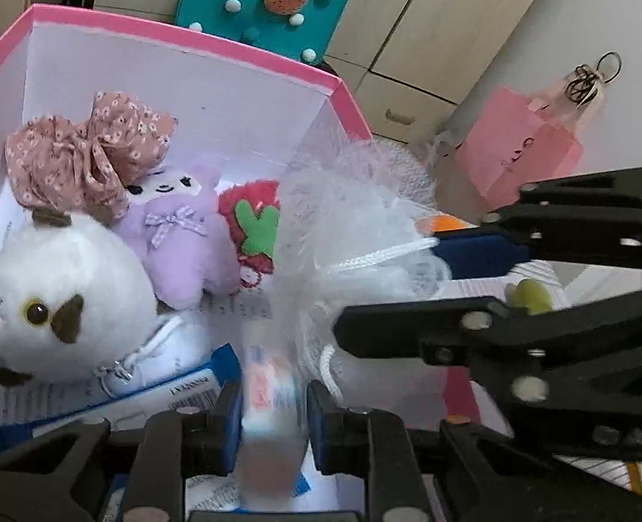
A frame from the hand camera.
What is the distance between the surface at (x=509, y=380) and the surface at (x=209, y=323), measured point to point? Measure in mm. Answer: 175 mm
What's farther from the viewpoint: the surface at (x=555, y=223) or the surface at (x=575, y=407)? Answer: The surface at (x=555, y=223)
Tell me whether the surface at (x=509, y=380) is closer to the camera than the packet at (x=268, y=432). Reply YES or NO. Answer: YES
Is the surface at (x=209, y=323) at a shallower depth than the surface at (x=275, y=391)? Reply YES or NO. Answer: NO
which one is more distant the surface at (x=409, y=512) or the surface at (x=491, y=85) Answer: The surface at (x=491, y=85)
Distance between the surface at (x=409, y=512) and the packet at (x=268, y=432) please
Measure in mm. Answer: 67 mm
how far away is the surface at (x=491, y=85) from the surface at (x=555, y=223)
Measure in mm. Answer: 1206 mm
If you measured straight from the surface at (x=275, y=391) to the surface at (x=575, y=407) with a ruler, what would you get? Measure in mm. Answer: 88 mm
